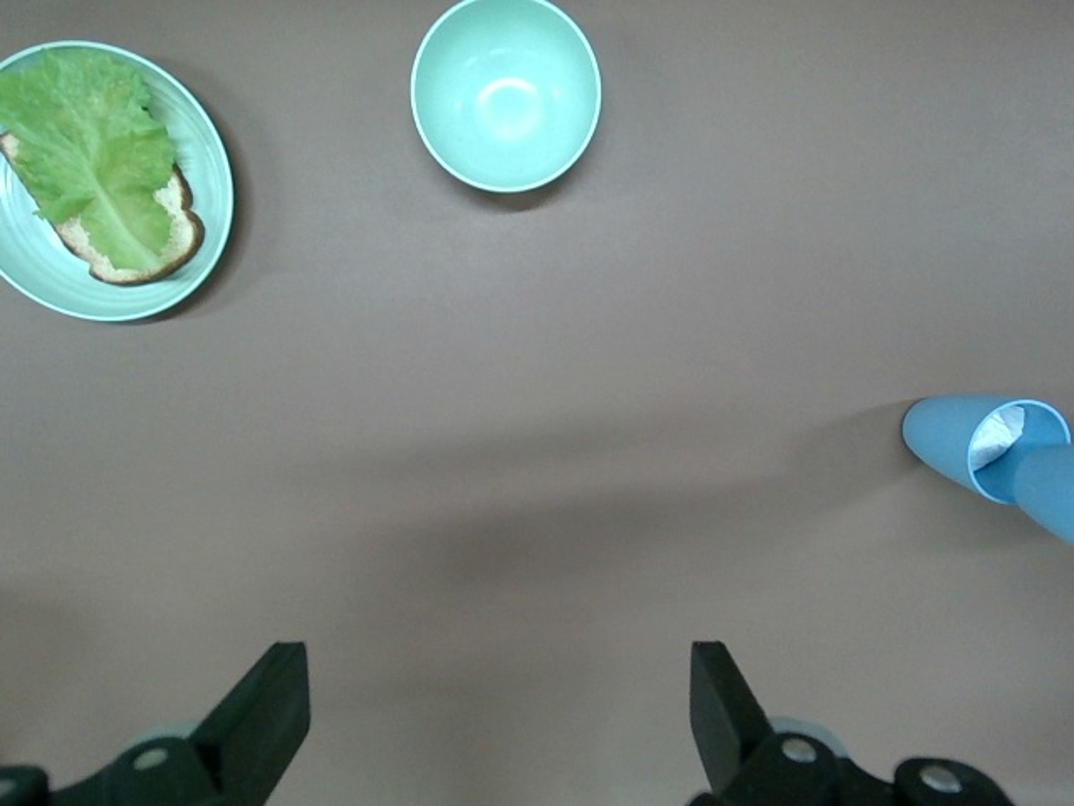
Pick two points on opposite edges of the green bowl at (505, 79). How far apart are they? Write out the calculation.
True size ≈ 13.6 cm
Opposite edges: (411, 96), (599, 96)
Size in the image = 599 - 411 = 188 px
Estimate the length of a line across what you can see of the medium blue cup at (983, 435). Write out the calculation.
True size ≈ 6.9 cm
Opposite edges: (959, 482), (1004, 397)
Size in the image = √((1004 - 959)² + (482 - 397)²) = 96 px
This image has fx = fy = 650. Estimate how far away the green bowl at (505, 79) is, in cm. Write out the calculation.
Distance from the camera = focal length × true size / size in the image = 650 × 13.6 / 188 = 47.0 cm
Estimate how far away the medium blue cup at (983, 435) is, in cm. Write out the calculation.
Distance from the camera = focal length × true size / size in the image = 650 × 6.9 / 96 = 46.7 cm
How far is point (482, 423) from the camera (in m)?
0.549
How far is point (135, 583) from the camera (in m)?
0.559
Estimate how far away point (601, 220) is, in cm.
52.4
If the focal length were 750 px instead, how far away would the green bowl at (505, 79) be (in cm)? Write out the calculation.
Distance from the camera = focal length × true size / size in the image = 750 × 13.6 / 188 = 54.3 cm
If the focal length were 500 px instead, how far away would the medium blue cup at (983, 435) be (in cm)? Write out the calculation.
Distance from the camera = focal length × true size / size in the image = 500 × 6.9 / 96 = 35.9 cm
